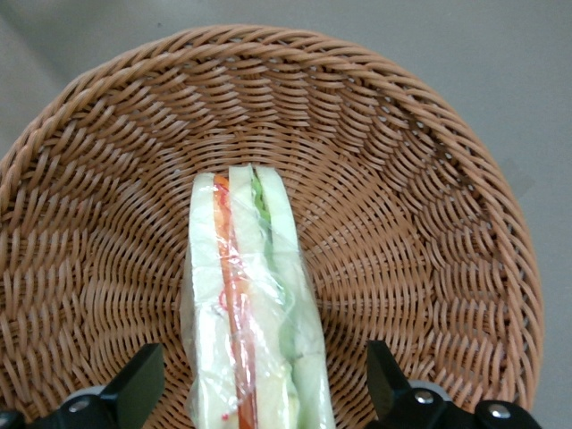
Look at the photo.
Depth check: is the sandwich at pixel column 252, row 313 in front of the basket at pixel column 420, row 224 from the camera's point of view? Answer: yes
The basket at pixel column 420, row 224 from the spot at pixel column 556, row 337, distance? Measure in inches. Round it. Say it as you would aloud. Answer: five inches
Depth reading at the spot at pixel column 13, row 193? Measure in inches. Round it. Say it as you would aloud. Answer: seven inches
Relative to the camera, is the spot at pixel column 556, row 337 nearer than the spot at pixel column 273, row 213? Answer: no
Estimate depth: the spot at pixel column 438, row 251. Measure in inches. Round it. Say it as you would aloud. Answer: eight inches
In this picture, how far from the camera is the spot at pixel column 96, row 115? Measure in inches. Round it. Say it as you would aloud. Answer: seven inches
